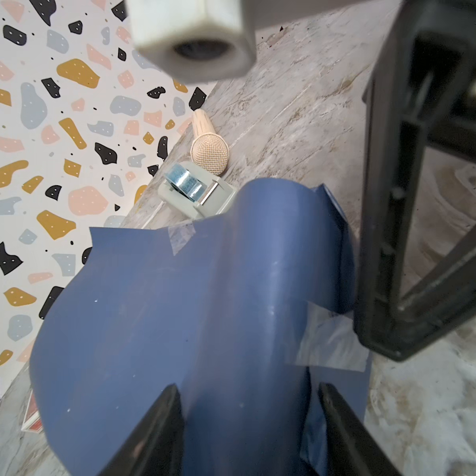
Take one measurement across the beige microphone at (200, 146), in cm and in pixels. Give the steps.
Actual size: about 4.1 cm
Opposite edges: (190, 154), (218, 134)
Size in the image = sqrt((218 - 190)^2 + (154 - 134)^2) = 34 px
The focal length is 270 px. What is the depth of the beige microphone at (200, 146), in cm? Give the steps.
Depth = focal length * actual size / size in the image = 270 * 4.1 / 34 = 32.6 cm
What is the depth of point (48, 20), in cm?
43.8
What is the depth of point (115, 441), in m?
0.110
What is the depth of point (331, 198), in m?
0.105
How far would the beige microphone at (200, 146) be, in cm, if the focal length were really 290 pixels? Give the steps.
Depth = focal length * actual size / size in the image = 290 * 4.1 / 34 = 35.0 cm
